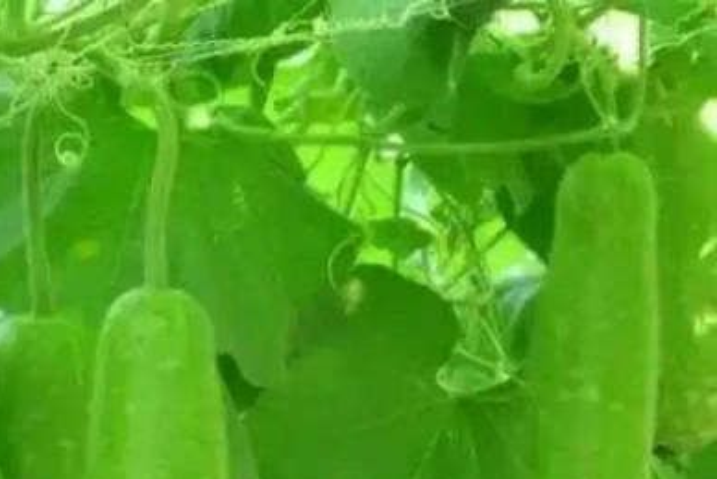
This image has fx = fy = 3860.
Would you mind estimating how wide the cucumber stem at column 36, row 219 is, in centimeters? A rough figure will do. Roughly 1 cm.
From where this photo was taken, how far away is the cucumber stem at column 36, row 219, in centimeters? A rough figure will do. Roughly 184 cm.
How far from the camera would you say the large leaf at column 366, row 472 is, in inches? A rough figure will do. Roughly 86 in.
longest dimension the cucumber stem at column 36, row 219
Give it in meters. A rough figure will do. Roughly 0.10 m.
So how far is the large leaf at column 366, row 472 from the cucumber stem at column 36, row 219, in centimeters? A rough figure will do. Roughly 40 cm.
